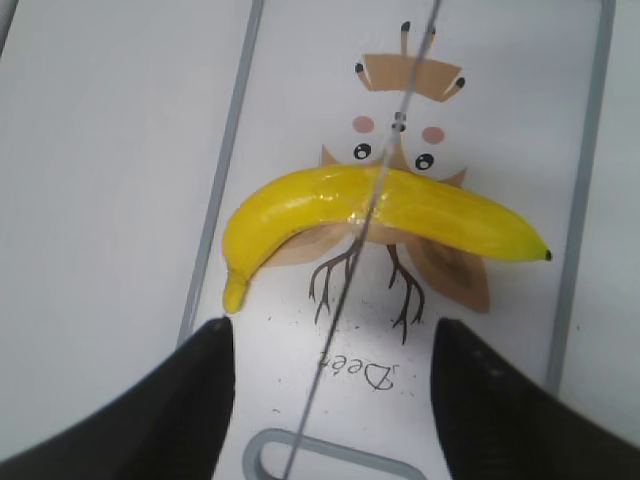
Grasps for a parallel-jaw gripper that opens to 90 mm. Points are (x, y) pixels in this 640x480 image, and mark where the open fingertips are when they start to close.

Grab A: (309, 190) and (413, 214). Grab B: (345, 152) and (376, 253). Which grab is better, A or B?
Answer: B

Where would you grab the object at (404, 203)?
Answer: [[353, 152], [371, 251]]

